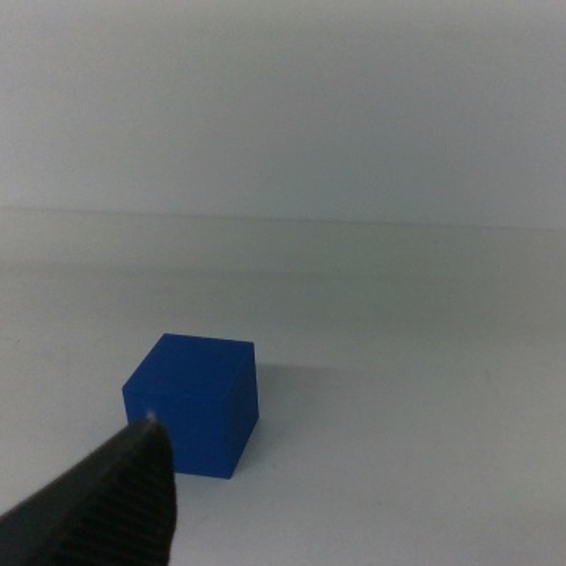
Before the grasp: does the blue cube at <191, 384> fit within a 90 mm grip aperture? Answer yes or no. yes
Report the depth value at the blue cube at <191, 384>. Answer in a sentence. The depth of the blue cube at <191, 384> is 0.344 m.
